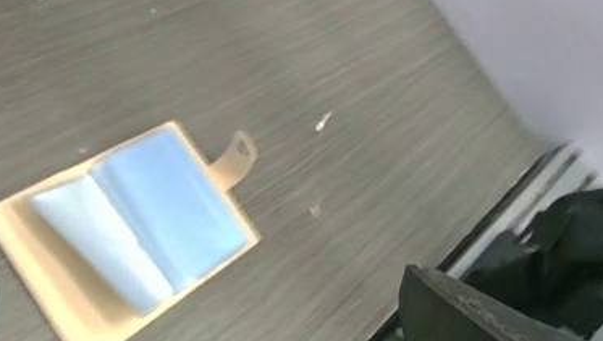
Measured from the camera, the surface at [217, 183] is 0.48 metres away.
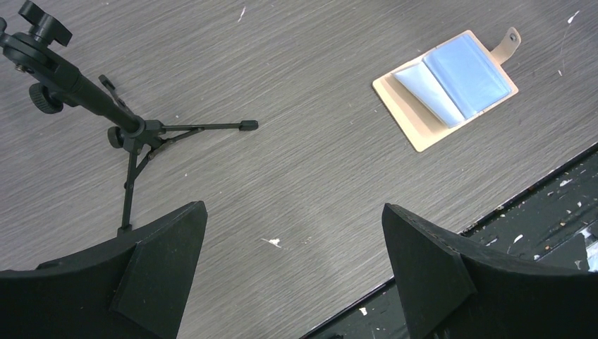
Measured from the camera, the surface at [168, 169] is 0.35 metres away.
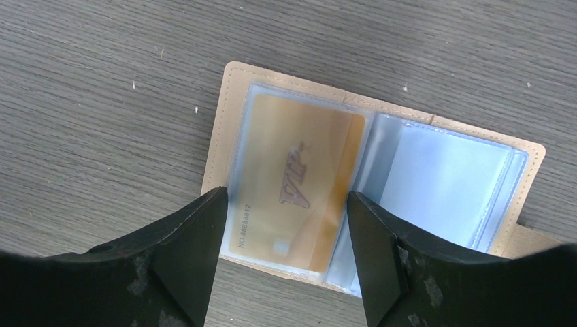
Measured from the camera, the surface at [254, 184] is 0.15 metres away.
